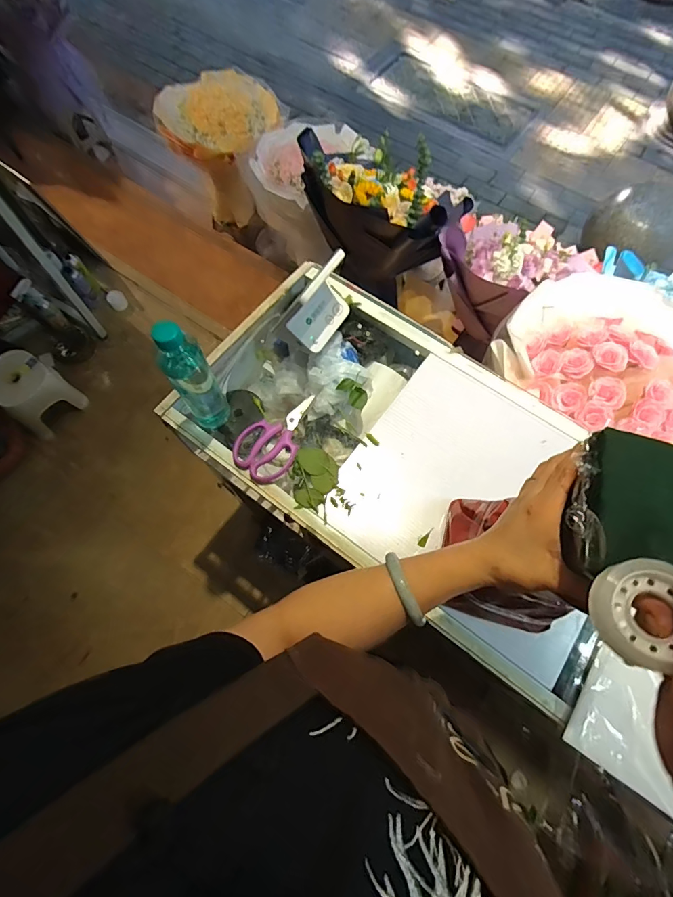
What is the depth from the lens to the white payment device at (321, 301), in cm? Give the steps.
Edge pixels: (344, 253), (287, 329)
Physical size across the view ≈ 15.1 cm
Size in pixels = √((344 - 287)² + (329 - 253)²) = 95 px
Focal length ≈ 410 px
Distance from the camera = focal length · physical size / size in pixels = 410 · 15.1 / 95 = 65.2 cm
